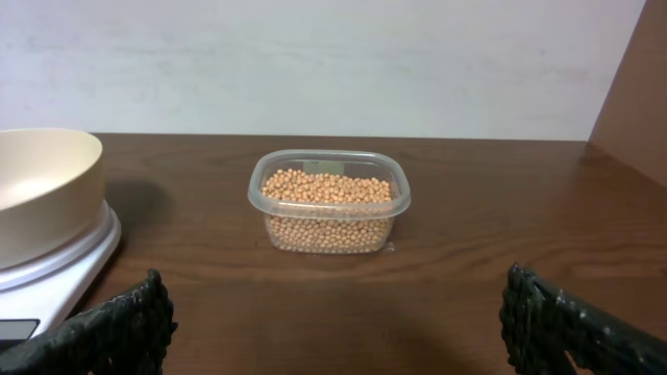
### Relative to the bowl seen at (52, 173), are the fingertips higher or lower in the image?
In the image, the fingertips appear lower than the bowl seen at (52, 173).

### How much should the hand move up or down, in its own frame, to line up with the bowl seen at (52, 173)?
The up/down move of the end effector in its own frame that lines it up with the bowl seen at (52, 173) is 62 mm down.

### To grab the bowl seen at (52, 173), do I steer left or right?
Left.

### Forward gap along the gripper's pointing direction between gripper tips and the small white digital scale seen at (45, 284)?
The small white digital scale seen at (45, 284): 143 mm.

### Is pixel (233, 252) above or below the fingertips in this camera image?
In the camera image, pixel (233, 252) is above the fingertips.

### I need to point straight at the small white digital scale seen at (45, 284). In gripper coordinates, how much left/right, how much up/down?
Aligning the claw with the small white digital scale seen at (45, 284) in the gripper frame takes 235 mm to the left and 117 mm down.

